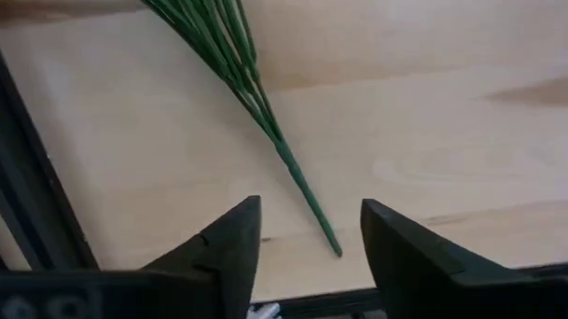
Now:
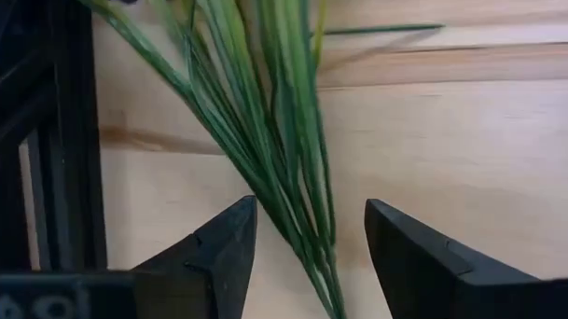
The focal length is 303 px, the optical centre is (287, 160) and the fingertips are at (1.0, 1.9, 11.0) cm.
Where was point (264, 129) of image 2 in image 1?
out of view
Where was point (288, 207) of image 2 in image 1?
[212, 45]
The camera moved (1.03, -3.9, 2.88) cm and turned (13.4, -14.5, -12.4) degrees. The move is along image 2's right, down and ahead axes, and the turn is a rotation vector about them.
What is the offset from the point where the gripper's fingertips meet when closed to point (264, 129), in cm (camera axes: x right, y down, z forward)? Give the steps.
Match in image 1: out of view, so can't triangulate
Depth ≈ 11.8 cm
Right of the camera = (x - centre x) * depth / focal length = (264 - 287) * 11.8 / 303 = -0.9 cm
Down from the camera = (y - centre y) * depth / focal length = (129 - 160) * 11.8 / 303 = -1.2 cm
From the fingertips = (right, down, depth) - fingertips = (-0.9, -1.2, 11.8) - (1.0, 1.9, 11.0) = (-1.9, -3.1, 0.8) cm
Would closing now pinch that exact spot? no
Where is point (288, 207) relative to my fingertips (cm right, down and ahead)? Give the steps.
Match in image 1: (212, 45)
Lens distortion: small
With the camera's turn undone = (212, 45) rotated by (-13.4, 14.5, 12.4) degrees = (309, 118)
Shift in y = 118 - 207 = -89 px
Pixels from centre = 118 - 160 = -42 px
Depth = (focal length * move down - pixels from centre * move ahead) / shift = (303 * (-3.9) - (-42) * 2.88) / (-89) = (-1181.7 - (-120.96)) / (-89) = -1060.74 / (-89) = 11.9 cm
Right of the camera = (x - centre x) * depth / focal length = (288 - 287) * 11.9 / 303 = 0.0 cm
Down from the camera = (y - centre y) * depth / focal length = (207 - 160) * 11.9 / 303 = 1.8 cm
From the fingertips = (right, down, depth) - fingertips = (0.0, 1.8, 11.9) - (1.0, 1.9, 11.0) = (-1.0, -0.1, 0.9) cm
Would closing now pinch that exact spot? maybe
